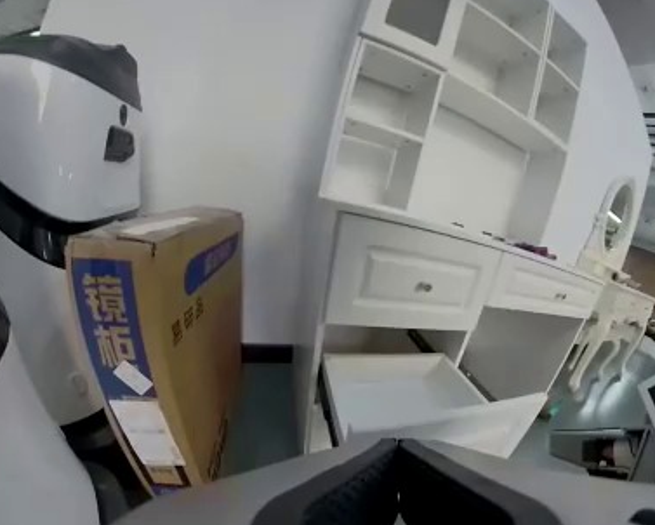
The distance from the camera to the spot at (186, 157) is 89.3 cm.
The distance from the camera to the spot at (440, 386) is 58.8 cm.
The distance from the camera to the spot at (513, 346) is 98.5 cm.
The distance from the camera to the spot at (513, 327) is 100.9 cm.
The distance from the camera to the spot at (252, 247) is 100.7 cm.
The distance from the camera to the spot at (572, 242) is 127.0 cm.
